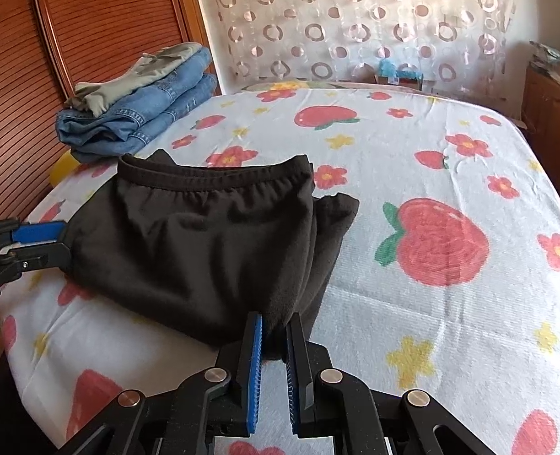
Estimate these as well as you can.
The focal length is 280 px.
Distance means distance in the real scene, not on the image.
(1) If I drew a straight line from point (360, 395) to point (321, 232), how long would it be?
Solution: 11.8 centimeters.
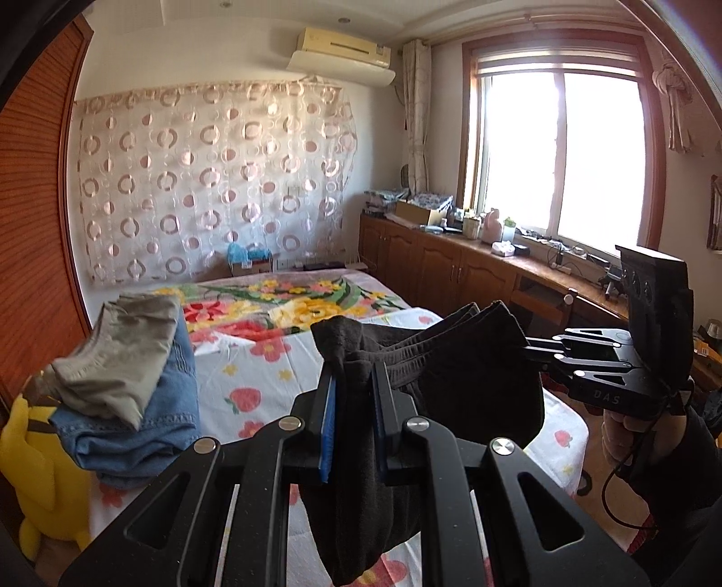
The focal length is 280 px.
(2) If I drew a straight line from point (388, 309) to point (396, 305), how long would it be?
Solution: 7.2 centimeters.
